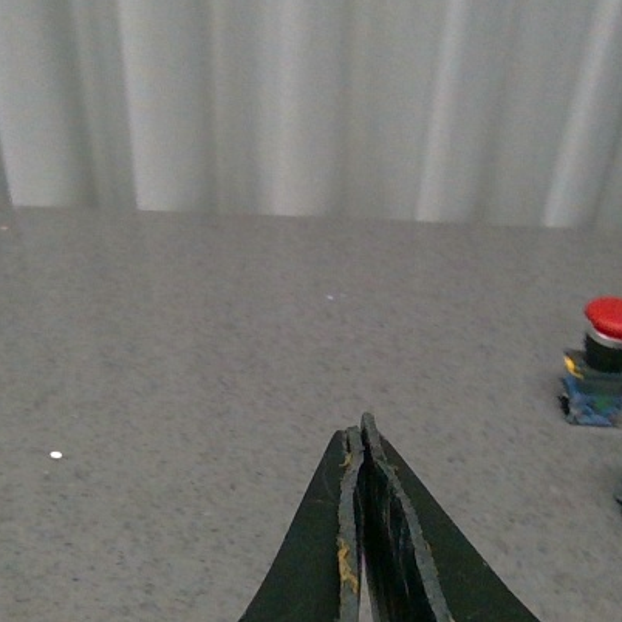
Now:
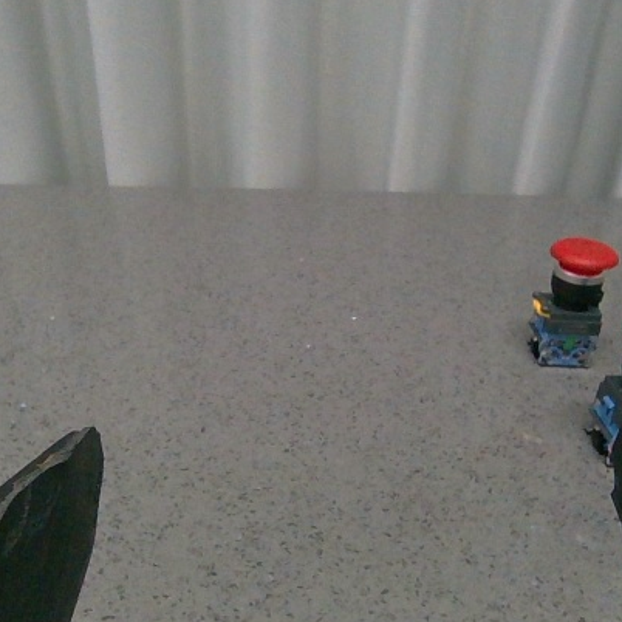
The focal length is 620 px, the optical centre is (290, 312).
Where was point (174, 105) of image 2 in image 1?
[204, 132]
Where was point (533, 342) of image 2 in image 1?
[563, 398]
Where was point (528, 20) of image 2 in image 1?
[564, 53]
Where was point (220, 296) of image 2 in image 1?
[249, 337]
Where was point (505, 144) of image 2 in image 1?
[536, 175]
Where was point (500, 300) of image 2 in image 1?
[530, 348]
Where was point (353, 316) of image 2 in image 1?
[382, 363]
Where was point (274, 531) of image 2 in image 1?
hidden
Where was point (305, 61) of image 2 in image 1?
[336, 90]
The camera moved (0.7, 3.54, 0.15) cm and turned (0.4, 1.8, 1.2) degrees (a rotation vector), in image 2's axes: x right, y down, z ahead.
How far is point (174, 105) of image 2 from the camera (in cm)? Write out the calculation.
Match in image 1: (204, 132)
Lens distortion: small
Corrected for the turn = (204, 132) rotated by (-0.4, -1.8, -1.2) degrees = (181, 138)
Parallax in y = 138 - 105 = 33 px
Pixels from centre = 138 - 312 = -174 px
Depth = (focal length · move down - pixels from centre · move ahead) / parallax = (620 · 3.54 - (-174) · 0.15) / 33 = (2194.8 - (-26.1)) / 33 = 2220.9 / 33 = 67.3 cm
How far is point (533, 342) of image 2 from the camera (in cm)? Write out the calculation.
Match in image 1: (563, 398)
Lens distortion: small
Corrected for the turn = (563, 398) rotated by (-0.4, -1.8, -1.2) degrees = (542, 396)
Parallax in y = 396 - 342 = 54 px
Pixels from centre = 396 - 312 = 84 px
Depth = (focal length · move down - pixels from centre · move ahead) / parallax = (620 · 3.54 - 84 · 0.15) / 54 = (2194.8 - 12.6) / 54 = 2182.2 / 54 = 40.4 cm
